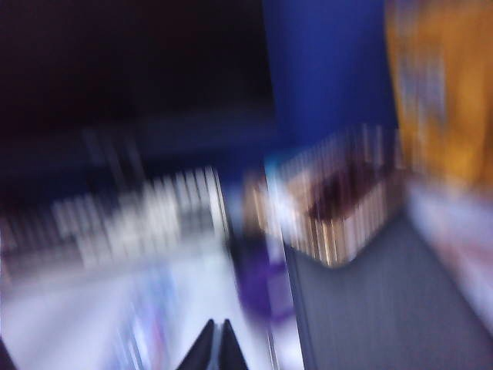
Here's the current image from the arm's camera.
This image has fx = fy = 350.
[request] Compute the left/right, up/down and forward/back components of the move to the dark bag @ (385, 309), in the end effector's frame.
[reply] 136 millimeters right, then 201 millimeters down, then 169 millimeters forward
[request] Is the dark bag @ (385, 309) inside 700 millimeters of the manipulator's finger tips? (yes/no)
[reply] yes
